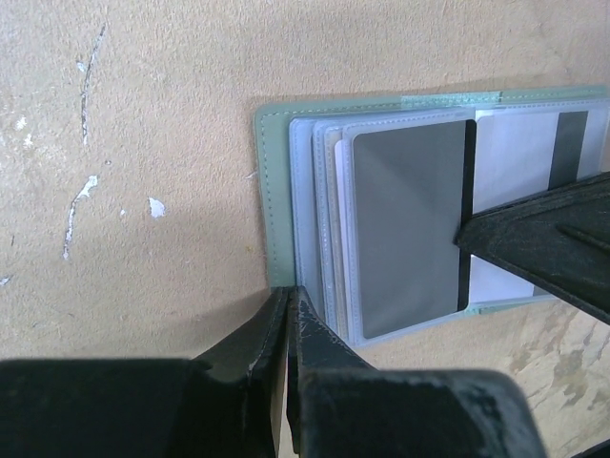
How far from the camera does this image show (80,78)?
113 millimetres

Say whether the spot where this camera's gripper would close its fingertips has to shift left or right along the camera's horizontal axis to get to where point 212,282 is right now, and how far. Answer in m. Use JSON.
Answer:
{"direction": "left", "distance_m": 0.030}

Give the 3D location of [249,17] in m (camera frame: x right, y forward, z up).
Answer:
(-0.020, 0.123, 0.072)

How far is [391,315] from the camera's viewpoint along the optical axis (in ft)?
0.524

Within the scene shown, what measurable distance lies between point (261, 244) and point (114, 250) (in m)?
0.052

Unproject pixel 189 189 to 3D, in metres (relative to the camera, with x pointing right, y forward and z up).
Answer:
(-0.043, 0.132, 0.015)

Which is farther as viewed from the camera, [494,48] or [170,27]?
[494,48]

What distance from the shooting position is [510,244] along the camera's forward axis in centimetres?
14.7

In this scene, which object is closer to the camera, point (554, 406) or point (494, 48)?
point (494, 48)

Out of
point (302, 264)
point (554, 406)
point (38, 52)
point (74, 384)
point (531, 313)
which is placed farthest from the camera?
point (554, 406)

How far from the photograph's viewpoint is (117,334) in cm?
13.7

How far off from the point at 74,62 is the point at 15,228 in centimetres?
5.6

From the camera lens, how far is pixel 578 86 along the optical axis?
0.578 ft

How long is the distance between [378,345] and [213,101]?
0.432 ft

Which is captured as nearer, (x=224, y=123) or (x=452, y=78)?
(x=224, y=123)

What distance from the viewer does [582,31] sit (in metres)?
0.168

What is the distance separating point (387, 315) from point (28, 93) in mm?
149

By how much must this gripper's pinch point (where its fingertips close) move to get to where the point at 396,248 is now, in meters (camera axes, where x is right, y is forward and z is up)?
(0.043, 0.004, 0.018)

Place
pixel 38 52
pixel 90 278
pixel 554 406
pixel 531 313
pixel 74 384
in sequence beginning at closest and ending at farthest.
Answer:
pixel 74 384 < pixel 38 52 < pixel 90 278 < pixel 531 313 < pixel 554 406

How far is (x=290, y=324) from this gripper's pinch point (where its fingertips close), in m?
0.046

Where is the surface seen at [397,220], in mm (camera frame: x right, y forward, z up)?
(35, 149, 5)

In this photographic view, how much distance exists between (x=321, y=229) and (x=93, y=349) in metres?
0.096

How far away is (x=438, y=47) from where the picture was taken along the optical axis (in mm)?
148

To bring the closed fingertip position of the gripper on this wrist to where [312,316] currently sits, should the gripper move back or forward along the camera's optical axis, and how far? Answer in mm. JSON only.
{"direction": "back", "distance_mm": 40}

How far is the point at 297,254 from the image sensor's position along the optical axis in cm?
14.9

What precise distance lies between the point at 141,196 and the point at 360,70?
92 mm

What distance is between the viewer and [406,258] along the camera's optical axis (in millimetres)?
155
